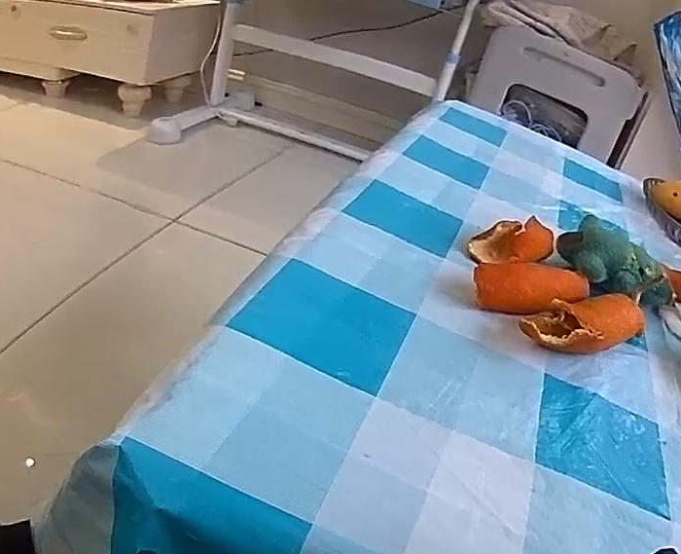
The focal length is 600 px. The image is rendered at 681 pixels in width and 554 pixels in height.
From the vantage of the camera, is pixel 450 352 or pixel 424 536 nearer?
pixel 424 536

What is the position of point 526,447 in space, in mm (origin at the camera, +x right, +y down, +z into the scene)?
(60, 54, 182)

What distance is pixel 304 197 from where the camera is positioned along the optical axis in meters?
1.304

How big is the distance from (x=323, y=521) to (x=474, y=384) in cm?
8.5

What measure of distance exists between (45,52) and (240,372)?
1.669 meters

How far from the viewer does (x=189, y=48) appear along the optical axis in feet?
4.922

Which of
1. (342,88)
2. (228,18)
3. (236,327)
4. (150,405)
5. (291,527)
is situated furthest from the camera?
(342,88)

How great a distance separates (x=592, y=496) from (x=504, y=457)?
33mm

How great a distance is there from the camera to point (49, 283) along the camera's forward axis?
0.877 meters

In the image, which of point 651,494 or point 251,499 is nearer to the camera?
point 251,499

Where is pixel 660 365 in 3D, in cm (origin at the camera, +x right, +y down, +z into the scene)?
(15.1, 3.7, 25.3)

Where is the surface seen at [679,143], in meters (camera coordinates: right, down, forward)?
(0.740, -0.331, 1.172)

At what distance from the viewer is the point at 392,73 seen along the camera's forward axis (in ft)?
4.610

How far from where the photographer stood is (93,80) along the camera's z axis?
5.318 ft

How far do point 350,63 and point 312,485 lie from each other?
1418 mm

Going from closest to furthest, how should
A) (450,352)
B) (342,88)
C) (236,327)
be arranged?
(236,327), (450,352), (342,88)

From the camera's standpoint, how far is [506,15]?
1.220m

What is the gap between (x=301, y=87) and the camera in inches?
65.77

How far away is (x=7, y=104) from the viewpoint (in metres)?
1.460

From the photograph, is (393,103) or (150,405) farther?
(393,103)

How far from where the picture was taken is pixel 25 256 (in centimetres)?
92.3

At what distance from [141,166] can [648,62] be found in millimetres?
1178

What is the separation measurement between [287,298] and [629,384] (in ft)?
0.483
